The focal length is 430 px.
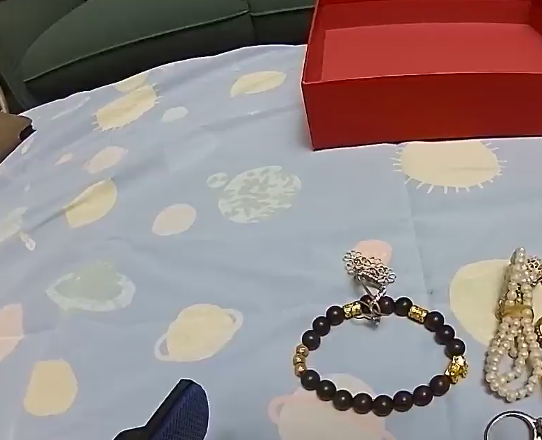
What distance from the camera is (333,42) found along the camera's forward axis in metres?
0.413

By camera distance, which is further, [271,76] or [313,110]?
[271,76]

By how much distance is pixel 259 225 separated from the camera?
0.803ft

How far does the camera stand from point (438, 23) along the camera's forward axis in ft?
1.362

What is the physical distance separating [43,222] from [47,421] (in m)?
0.172

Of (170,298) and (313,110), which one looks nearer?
(170,298)

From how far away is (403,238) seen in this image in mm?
211

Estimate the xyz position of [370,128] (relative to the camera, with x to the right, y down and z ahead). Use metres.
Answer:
(0.061, -0.059, 0.266)

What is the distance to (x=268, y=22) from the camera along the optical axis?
89.6 cm

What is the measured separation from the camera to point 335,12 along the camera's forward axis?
42.6cm

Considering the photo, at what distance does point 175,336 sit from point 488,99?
0.225 meters

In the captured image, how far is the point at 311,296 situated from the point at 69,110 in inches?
15.97

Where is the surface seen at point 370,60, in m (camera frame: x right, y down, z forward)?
(0.084, -0.148, 0.370)

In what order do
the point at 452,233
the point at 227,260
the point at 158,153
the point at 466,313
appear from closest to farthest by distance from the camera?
the point at 466,313 → the point at 452,233 → the point at 227,260 → the point at 158,153

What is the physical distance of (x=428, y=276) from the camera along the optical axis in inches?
7.50

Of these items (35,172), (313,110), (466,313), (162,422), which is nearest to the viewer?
(162,422)

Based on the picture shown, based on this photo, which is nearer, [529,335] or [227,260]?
[529,335]

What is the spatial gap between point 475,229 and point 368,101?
0.335 ft

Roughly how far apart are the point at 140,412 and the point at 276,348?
0.234ft

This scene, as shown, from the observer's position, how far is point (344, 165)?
265 millimetres

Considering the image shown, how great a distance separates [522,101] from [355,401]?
0.208 m

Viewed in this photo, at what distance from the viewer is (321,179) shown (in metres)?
0.260

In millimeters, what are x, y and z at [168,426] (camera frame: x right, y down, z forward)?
(-27, 48, 94)
